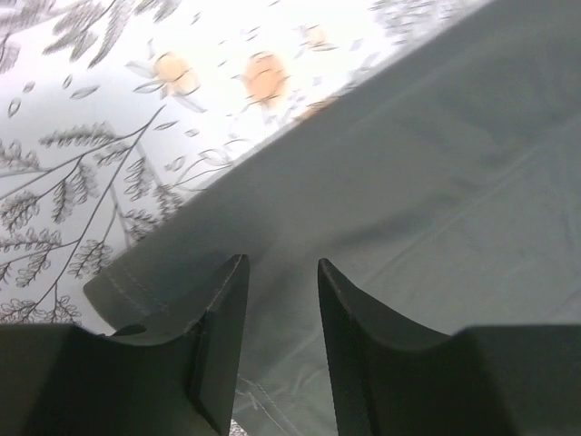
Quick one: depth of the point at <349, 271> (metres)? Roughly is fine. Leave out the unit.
0.20
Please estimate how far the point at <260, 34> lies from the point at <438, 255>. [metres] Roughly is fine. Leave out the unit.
0.16
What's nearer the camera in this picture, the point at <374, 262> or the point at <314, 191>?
point at <314, 191>
